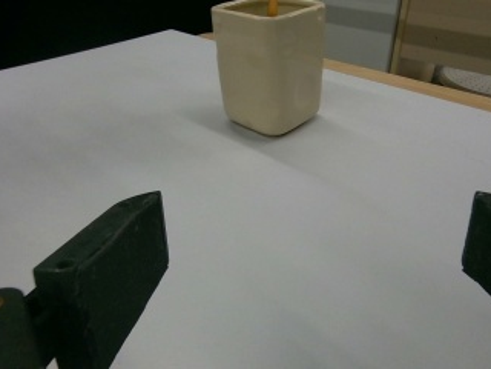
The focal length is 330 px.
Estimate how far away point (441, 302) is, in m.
0.180
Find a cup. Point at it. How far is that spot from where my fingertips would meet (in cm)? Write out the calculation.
Where the fingertips would meet: at (311, 203), depth ≈ 11.2 cm
Cup: at (270, 46), depth ≈ 26.1 cm
Ahead = object depth - fingertip depth = 26.1 - 11.2 = 14.9 cm
Right of the fingertips ≈ -2.0 cm
Down from the fingertips ≈ -11.4 cm
Distance = √(ahead² + right² + down²) = √(14.9² + (-2.0)² + (-11.4)²) = 18.9 cm
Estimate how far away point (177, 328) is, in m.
0.170
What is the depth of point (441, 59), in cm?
136.2
